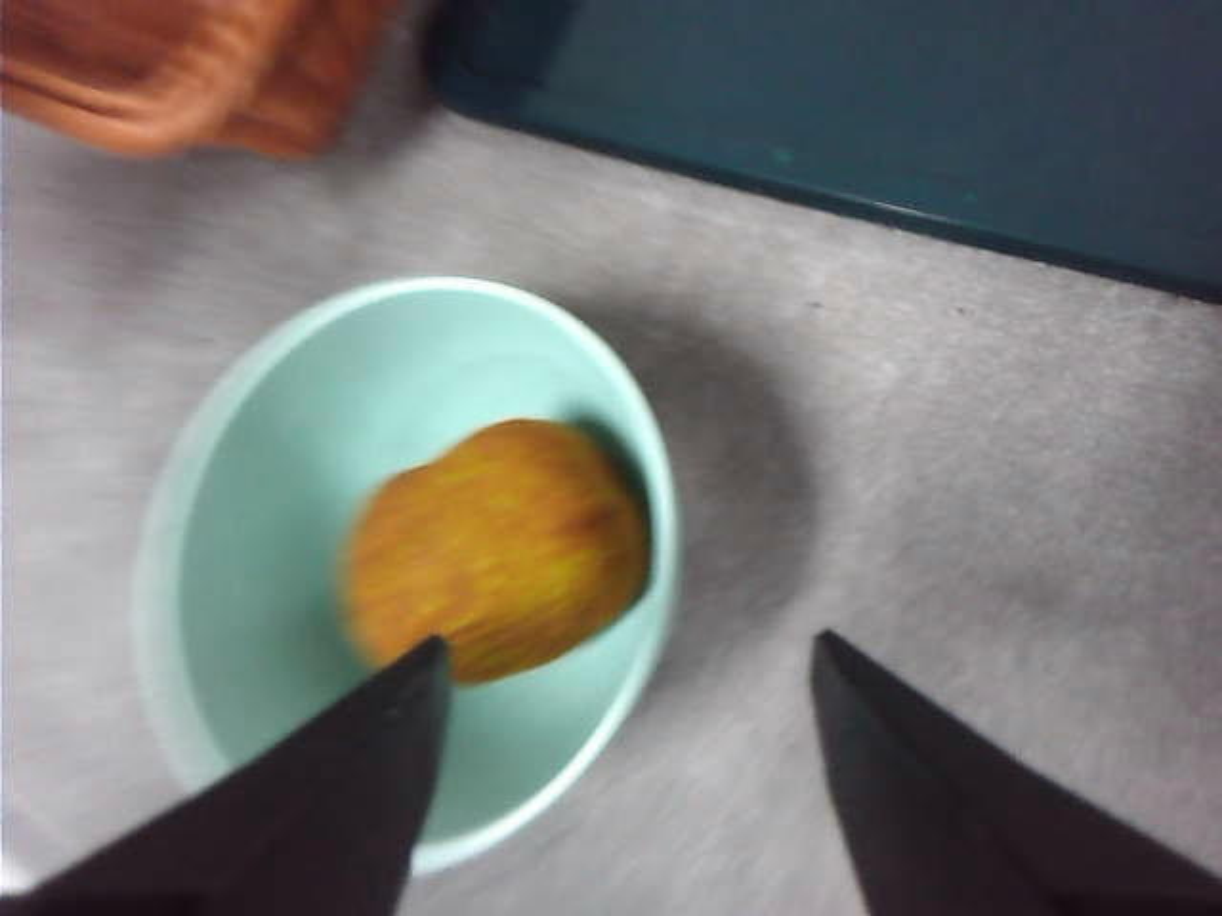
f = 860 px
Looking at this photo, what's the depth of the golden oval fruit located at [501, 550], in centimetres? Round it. Approximately 18 centimetres.
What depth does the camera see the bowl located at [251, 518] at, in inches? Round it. Depth: 8 inches.
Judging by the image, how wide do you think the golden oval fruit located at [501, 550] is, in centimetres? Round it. Probably around 7 centimetres.
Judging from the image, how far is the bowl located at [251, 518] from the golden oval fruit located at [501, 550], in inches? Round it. The distance is about 3 inches.
